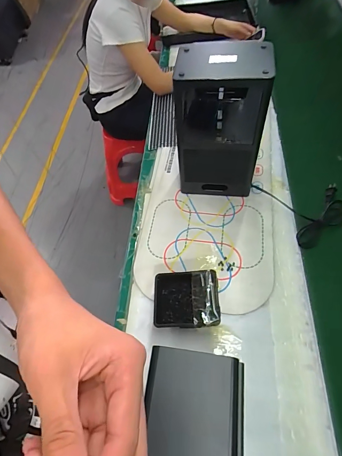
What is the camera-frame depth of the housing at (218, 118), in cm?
74.5
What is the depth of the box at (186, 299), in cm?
66.5
